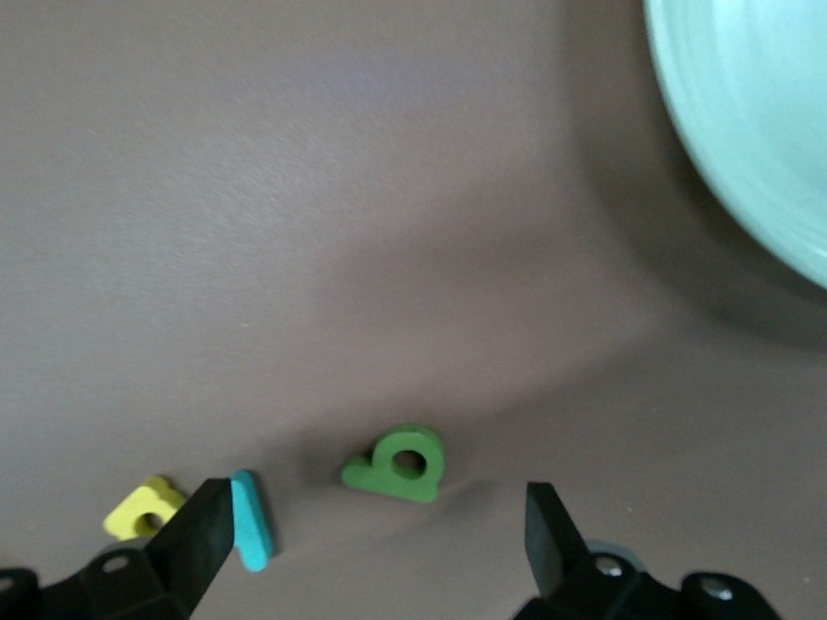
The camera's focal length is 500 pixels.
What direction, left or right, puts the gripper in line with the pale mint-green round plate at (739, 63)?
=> Right
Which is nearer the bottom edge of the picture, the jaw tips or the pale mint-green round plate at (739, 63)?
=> The jaw tips
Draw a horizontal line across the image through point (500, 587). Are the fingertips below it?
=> No
